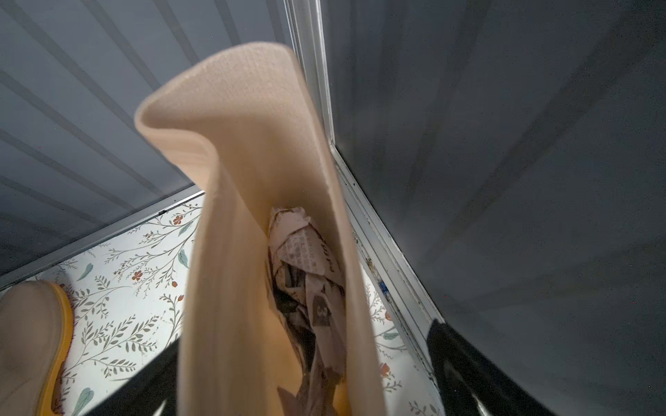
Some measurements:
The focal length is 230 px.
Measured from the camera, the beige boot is 12 inches away.
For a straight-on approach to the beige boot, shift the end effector 14 inches to the left and 8 inches down.
